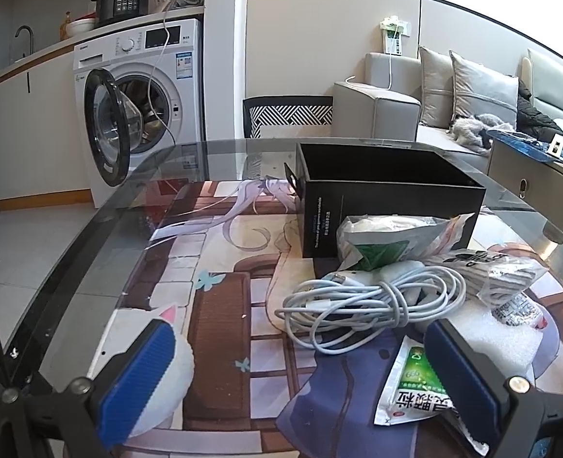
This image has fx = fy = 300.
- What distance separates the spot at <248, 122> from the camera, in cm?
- It's roughly 166.7 centimeters from the lens.
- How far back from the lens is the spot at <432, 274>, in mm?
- Looks like 190 millimeters.
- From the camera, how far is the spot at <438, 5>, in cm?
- Approximately 128.4 centimeters.
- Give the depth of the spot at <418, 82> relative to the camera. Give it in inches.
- I'd estimate 56.9 inches.
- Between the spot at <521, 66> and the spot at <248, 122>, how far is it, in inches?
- About 79.2 inches.
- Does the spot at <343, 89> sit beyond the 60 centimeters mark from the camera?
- yes
